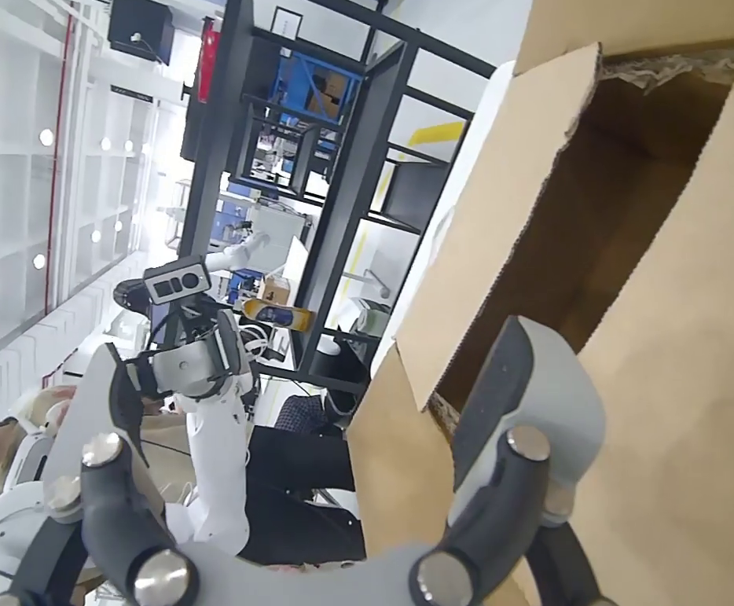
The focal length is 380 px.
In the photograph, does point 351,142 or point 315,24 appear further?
point 315,24

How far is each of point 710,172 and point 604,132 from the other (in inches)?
8.01

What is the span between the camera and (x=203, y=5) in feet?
9.762

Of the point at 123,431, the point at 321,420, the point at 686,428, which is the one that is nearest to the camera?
the point at 123,431

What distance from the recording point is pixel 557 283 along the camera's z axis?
371 mm

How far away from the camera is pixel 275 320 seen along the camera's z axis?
99.4cm

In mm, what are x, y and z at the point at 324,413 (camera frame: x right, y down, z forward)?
(-171, 452, 1477)

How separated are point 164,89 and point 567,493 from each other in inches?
206.57

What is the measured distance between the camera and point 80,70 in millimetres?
3780

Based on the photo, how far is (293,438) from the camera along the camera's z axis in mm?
993

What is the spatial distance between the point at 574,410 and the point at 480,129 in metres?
0.641

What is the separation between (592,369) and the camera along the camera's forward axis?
168mm

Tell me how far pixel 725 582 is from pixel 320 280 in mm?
848

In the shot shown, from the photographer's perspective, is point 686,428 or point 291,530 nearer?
point 686,428

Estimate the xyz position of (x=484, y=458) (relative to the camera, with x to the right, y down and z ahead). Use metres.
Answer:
(0.024, 0.033, 0.081)

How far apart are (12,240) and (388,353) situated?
17.343 ft

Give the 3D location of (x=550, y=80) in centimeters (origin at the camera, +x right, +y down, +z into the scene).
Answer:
(11.2, -13.4, 24.0)

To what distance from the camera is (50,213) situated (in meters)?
4.182

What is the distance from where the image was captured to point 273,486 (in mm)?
910

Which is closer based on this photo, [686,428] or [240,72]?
[686,428]

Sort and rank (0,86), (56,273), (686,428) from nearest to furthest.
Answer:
(686,428)
(0,86)
(56,273)

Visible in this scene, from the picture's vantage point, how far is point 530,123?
9.76 inches

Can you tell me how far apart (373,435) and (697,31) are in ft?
1.095
